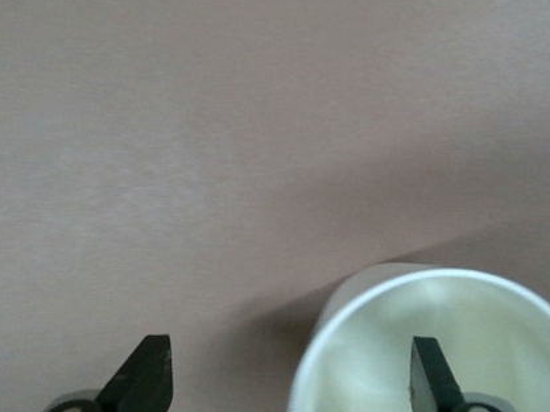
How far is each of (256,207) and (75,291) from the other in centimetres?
7.9

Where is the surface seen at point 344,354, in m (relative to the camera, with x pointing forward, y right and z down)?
(0.205, 0.028, 0.059)

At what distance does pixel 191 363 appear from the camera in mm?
210

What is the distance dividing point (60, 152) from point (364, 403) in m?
0.16

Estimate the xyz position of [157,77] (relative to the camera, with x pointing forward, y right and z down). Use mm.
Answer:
(208, -47, -52)

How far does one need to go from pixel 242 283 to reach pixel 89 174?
75mm

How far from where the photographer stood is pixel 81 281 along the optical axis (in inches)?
8.37

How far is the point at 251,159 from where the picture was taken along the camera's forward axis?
0.677ft

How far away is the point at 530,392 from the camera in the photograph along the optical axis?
16.8 cm

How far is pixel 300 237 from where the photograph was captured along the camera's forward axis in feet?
0.68

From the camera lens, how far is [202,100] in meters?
0.21

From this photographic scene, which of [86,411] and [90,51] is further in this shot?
[90,51]

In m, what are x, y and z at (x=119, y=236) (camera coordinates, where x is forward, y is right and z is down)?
(0.211, -0.062, 0.012)

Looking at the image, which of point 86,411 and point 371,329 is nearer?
point 86,411

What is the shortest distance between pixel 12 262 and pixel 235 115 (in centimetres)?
10.7

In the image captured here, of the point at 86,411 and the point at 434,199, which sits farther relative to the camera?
the point at 434,199

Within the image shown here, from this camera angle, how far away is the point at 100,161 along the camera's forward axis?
0.21 meters

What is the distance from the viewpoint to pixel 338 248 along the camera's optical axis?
0.20m

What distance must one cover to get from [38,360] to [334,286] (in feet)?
0.40

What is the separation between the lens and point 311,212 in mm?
205

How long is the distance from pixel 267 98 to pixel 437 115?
0.07 metres
